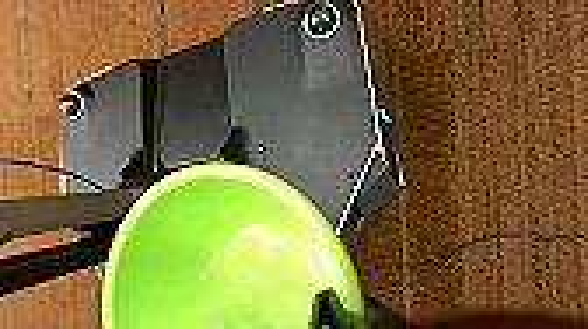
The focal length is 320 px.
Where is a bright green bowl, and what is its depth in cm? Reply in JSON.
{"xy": [229, 253], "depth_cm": 16.9}
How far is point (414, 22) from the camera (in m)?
0.692
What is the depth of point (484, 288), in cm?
65.8
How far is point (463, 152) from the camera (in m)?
0.666
